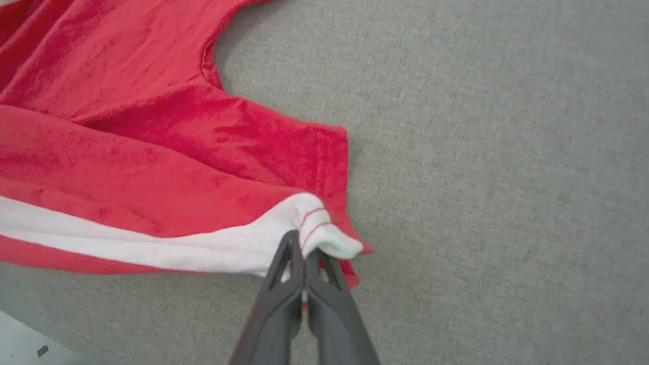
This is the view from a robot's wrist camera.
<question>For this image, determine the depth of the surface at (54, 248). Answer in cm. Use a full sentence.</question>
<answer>Along the camera's viewing axis, the surface at (54, 248) is 16.2cm out.</answer>
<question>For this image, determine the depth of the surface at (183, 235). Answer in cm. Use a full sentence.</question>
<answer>Along the camera's viewing axis, the surface at (183, 235) is 16.6cm out.</answer>
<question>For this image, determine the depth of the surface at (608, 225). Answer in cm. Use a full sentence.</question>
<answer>Along the camera's viewing axis, the surface at (608, 225) is 17.8cm out.</answer>
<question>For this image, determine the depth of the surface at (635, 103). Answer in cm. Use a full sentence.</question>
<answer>Along the camera's viewing axis, the surface at (635, 103) is 20.8cm out.</answer>
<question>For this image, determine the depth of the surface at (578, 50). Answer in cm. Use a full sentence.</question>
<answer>Along the camera's viewing axis, the surface at (578, 50) is 22.6cm out.</answer>
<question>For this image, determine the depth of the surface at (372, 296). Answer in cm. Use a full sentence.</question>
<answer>Along the camera's viewing axis, the surface at (372, 296) is 17.5cm out.</answer>
